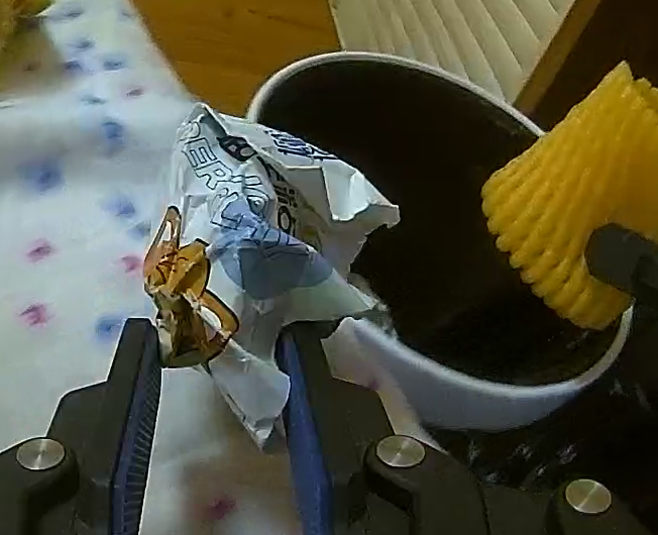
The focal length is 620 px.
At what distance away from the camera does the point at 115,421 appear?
0.08 metres

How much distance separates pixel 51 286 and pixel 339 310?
0.10 meters

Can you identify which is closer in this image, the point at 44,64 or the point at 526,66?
the point at 44,64

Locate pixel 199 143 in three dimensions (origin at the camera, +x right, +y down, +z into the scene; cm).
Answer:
(-2.5, -2.4, 12.2)

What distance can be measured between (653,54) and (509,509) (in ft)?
2.26

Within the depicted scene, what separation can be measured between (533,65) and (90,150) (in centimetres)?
60.8

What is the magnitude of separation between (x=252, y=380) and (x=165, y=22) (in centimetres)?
117.6

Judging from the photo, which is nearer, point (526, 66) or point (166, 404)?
point (166, 404)

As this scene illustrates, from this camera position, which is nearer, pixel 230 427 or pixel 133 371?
pixel 133 371

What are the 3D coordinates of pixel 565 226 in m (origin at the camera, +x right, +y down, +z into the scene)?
(0.076, -0.011, 0.193)

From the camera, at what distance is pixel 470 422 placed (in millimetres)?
245

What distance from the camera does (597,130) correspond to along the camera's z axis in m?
0.18

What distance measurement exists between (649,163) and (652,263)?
3.2cm

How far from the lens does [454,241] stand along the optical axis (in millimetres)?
352

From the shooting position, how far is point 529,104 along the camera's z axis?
0.69 meters

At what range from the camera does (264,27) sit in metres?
1.24

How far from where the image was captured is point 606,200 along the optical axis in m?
0.19

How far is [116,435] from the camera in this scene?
8.0 centimetres

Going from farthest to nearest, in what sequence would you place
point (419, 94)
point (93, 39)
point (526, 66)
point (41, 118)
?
point (526, 66)
point (419, 94)
point (93, 39)
point (41, 118)

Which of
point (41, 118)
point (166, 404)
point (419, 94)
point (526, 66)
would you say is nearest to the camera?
point (166, 404)

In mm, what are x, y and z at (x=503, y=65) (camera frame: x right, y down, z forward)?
(222, -241, 740)

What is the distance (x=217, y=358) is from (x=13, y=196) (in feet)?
0.38

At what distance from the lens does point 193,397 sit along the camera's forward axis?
0.548 feet
